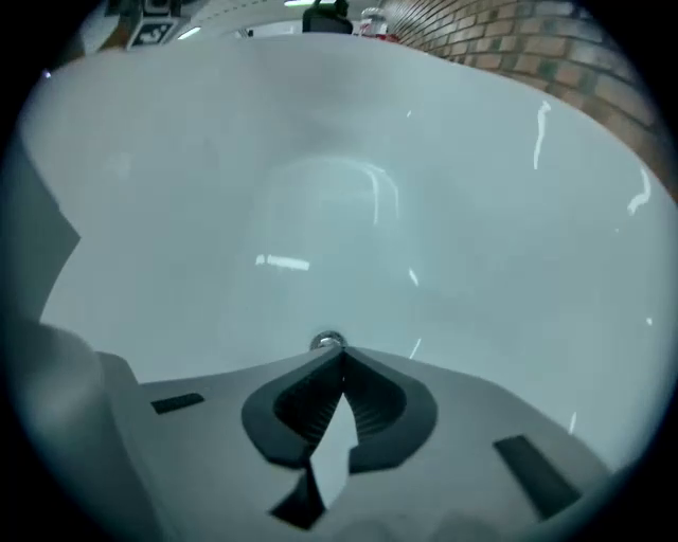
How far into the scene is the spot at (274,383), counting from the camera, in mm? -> 56 millimeters.
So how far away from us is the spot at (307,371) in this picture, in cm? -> Roughly 7 centimeters.
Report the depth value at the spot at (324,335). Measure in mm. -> 309 millimeters.
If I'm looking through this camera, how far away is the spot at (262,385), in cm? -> Approximately 5 centimeters.
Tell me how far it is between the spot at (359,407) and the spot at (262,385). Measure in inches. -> Looks like 3 inches.
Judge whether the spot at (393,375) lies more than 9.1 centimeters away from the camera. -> no
